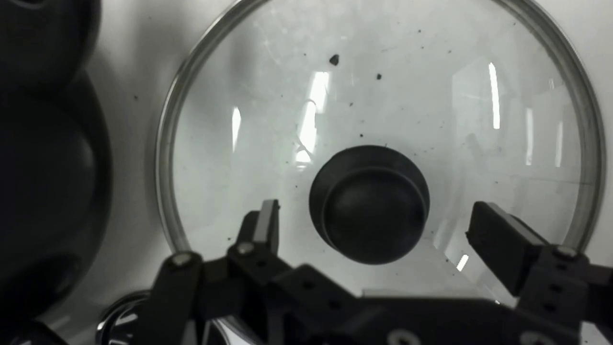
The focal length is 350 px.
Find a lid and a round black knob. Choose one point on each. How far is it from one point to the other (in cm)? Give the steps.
Lid: pixel (441, 82), depth ≈ 19.5 cm
Round black knob: pixel (369, 198), depth ≈ 17.6 cm
Offset in the image plane ≈ 7.6 cm
Depth offset = 19.5 - 17.6 = 1.9 cm
Straight-line distance = √(offset in the image plane² + depth offset²) = √(7.6² + 1.9²) = 7.8 cm
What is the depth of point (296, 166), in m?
0.214
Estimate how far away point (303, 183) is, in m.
0.216
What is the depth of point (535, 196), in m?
0.204
